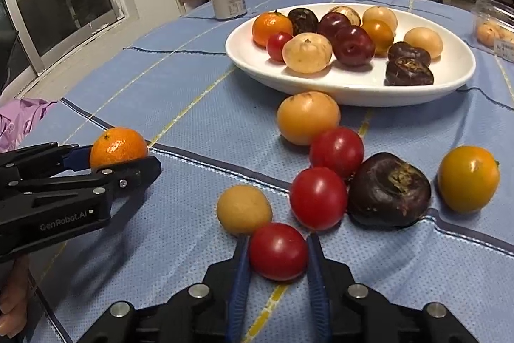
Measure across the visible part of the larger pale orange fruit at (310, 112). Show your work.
Real size ≈ 4.0 cm
Edges: (280, 133), (333, 98)
Size in the image = √((333 − 280)² + (133 − 98)²) = 64 px
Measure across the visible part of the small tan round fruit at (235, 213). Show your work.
Real size ≈ 2.7 cm
Edges: (219, 222), (266, 197)
Size in the image = √((266 − 219)² + (222 − 197)²) = 53 px
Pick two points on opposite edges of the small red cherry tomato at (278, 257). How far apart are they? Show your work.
Real size ≈ 2.7 cm
Edges: (278, 222), (278, 282)
Size in the image = 282 − 222 = 60 px
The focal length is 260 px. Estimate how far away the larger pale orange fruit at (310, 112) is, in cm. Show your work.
Distance from the camera = focal length × real size / size in the image = 260 × 4.0 / 64 = 16.2 cm
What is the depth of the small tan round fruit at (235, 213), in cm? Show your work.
Distance from the camera = focal length × real size / size in the image = 260 × 2.7 / 53 = 13.2 cm
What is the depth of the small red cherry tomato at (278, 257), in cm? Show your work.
Distance from the camera = focal length × real size / size in the image = 260 × 2.7 / 60 = 11.7 cm
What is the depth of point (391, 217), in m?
0.12
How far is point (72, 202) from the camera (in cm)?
9.3
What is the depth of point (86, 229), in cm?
10.0
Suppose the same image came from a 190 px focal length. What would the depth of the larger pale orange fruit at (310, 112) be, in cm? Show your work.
Distance from the camera = focal length × real size / size in the image = 190 × 4.0 / 64 = 11.9 cm
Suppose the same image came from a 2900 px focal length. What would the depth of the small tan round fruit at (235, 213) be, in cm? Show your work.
Distance from the camera = focal length × real size / size in the image = 2900 × 2.7 / 53 = 147.7 cm
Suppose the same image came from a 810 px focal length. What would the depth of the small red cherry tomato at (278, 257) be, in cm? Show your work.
Distance from the camera = focal length × real size / size in the image = 810 × 2.7 / 60 = 36.5 cm
